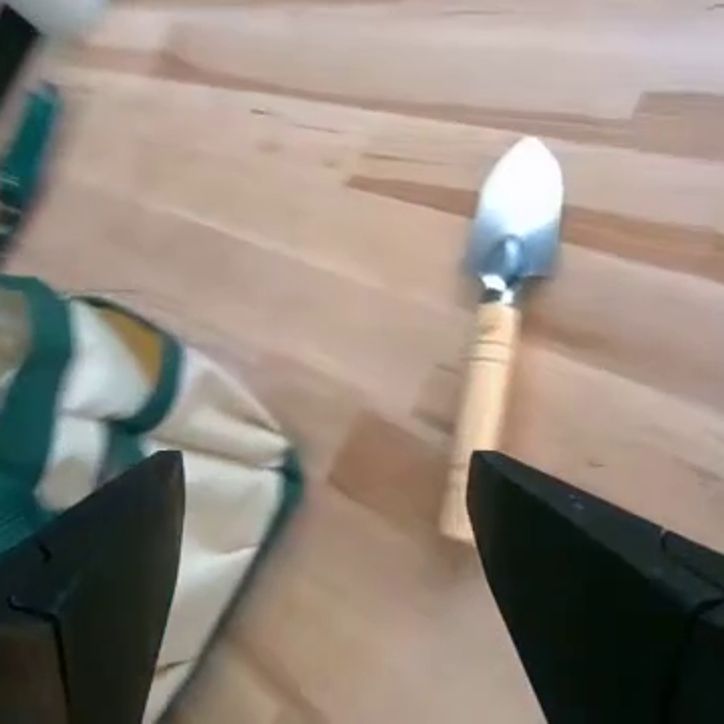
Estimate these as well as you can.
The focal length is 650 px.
1. Should a hand pushing the handle toward the gripper rest on its right side, camera's view?
yes
2. Suppose two copies of the shiny metal trowel slid sideways at the same speed in opposite directions. Which way, left or right, is the one that exits the photo first going?
right
3. If this photo were placed immediately to the right of another photo, would the handle be closer to the join than to this photo's outer edge?
no
